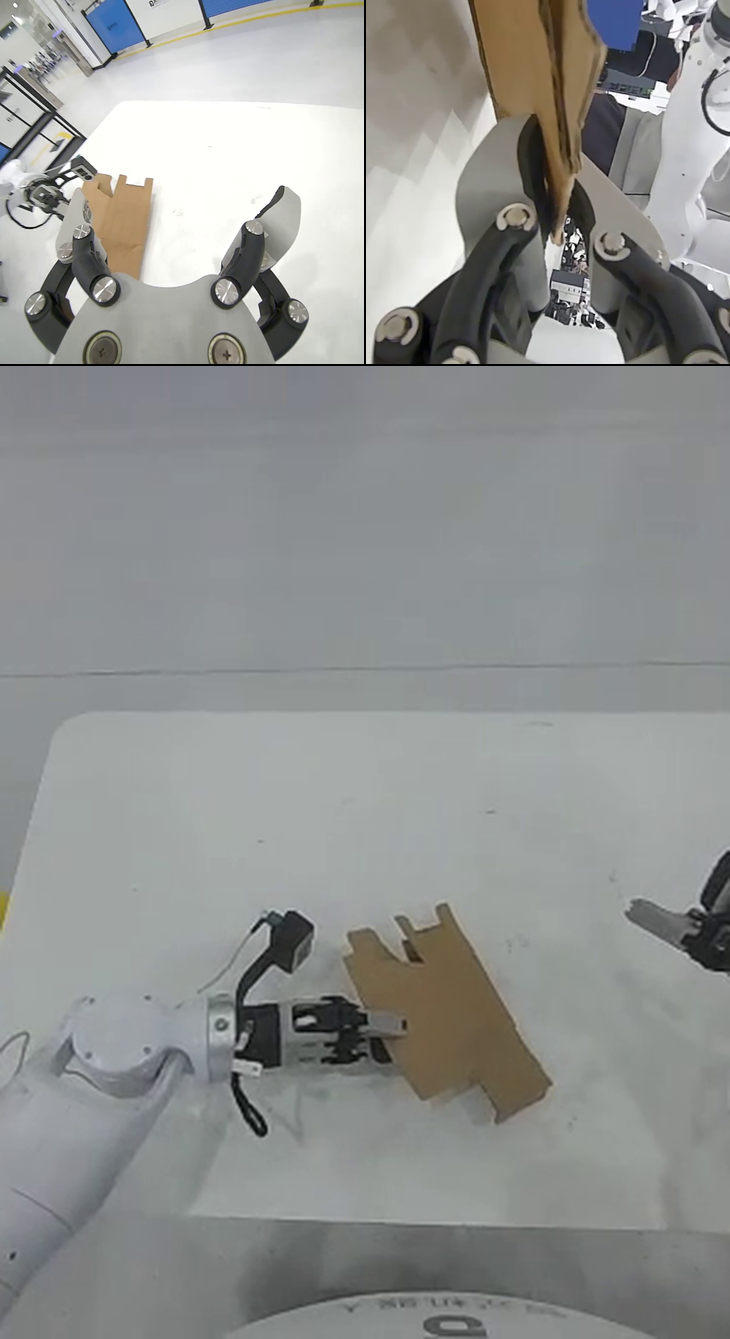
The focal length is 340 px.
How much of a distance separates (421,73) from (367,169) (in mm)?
58

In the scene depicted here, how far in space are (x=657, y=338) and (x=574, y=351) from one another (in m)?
0.31

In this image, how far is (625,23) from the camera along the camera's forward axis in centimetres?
123.4

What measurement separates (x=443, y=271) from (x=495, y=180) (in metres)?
0.19

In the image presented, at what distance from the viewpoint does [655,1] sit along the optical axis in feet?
6.56

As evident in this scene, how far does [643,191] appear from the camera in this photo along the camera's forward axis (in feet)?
2.87

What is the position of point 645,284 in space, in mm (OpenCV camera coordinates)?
(23, 24, 80)

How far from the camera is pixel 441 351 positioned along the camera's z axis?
6.9cm

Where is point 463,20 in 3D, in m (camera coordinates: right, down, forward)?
(-0.053, -0.101, 0.208)

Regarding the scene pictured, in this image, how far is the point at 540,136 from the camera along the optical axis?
0.12 m

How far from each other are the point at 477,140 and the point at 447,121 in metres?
0.06

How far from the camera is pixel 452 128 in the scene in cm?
23.0

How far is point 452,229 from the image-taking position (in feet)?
0.88

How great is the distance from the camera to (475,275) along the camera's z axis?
0.08m

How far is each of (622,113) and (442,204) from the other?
79.8 cm

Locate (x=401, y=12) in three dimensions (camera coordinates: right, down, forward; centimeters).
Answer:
(-6.7, -7.7, 15.2)

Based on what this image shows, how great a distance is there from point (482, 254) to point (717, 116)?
0.45m

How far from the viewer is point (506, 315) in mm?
88
